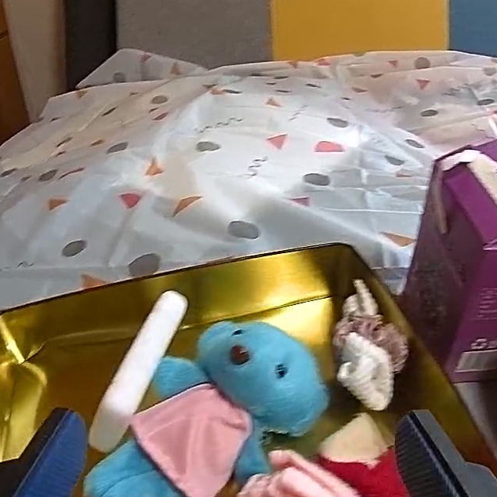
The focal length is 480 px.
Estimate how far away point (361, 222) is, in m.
0.465
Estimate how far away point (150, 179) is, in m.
0.567
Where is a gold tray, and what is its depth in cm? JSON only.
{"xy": [56, 361], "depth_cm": 35.4}
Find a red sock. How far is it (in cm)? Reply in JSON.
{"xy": [368, 478], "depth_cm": 21.6}
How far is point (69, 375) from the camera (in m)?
0.342
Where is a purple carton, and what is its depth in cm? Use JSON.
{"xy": [478, 268], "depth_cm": 24.6}
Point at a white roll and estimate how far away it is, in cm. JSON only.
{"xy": [142, 368], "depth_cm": 25.9}
